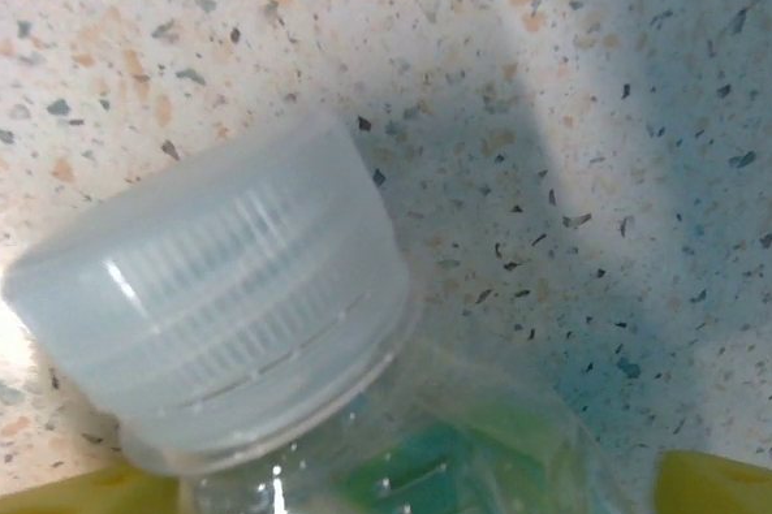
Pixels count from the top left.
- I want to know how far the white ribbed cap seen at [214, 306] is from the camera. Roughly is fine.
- Its depth is about 3 inches.
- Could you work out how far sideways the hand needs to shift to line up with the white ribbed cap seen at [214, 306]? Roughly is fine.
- Roughly 1 inch left.
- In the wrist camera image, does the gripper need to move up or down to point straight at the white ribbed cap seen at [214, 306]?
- It has to go up to point at the white ribbed cap seen at [214, 306].
